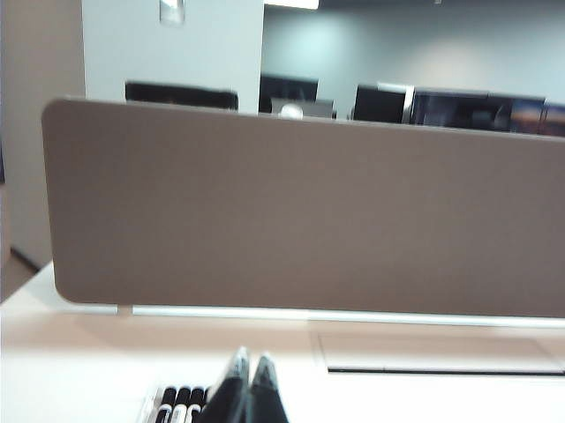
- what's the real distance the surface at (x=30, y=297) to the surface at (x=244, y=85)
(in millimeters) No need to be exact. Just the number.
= 1625
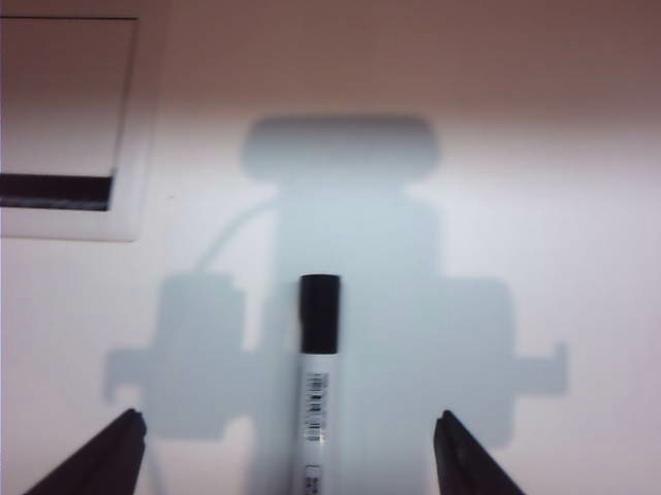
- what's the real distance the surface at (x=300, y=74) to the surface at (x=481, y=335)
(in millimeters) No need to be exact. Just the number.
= 140
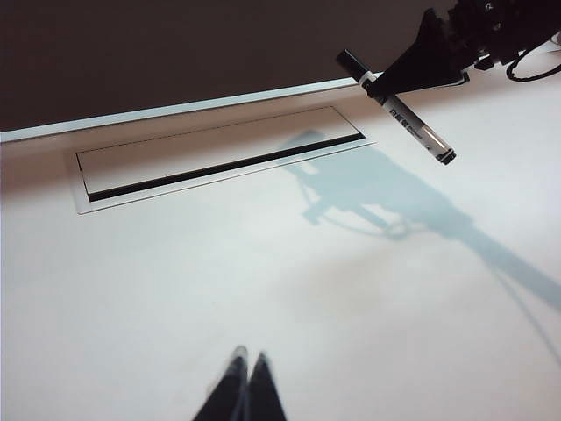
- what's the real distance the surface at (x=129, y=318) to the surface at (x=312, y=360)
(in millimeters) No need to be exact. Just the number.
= 158
